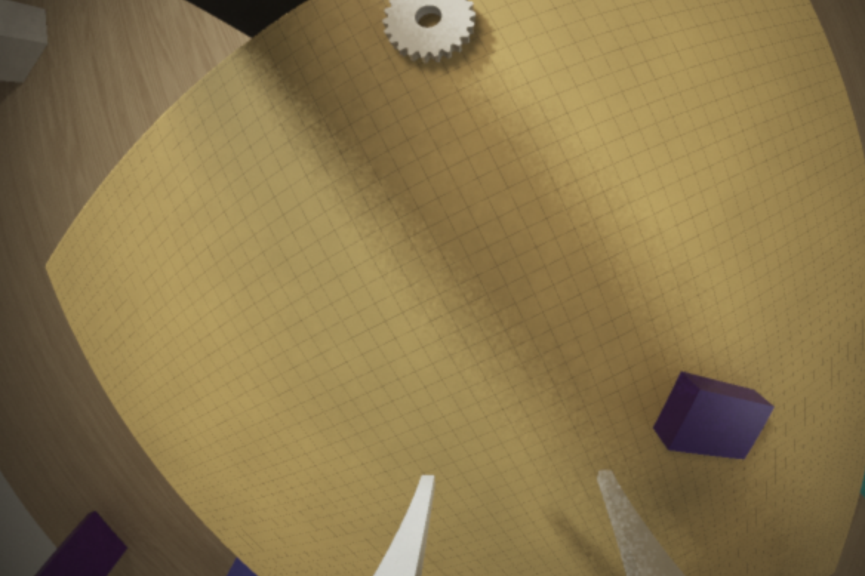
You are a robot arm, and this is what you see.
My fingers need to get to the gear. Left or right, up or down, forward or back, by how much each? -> Left 3.9 centimetres, up 18.1 centimetres, forward 4.8 centimetres
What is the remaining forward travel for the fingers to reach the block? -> 4.2 centimetres
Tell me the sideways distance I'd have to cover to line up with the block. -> Right 10.5 centimetres
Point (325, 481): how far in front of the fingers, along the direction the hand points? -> 5.7 centimetres
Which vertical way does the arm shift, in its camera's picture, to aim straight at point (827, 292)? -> Up
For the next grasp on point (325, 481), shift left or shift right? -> Left
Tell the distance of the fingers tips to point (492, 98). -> 15.2 centimetres
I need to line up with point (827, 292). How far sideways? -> Right 20.0 centimetres
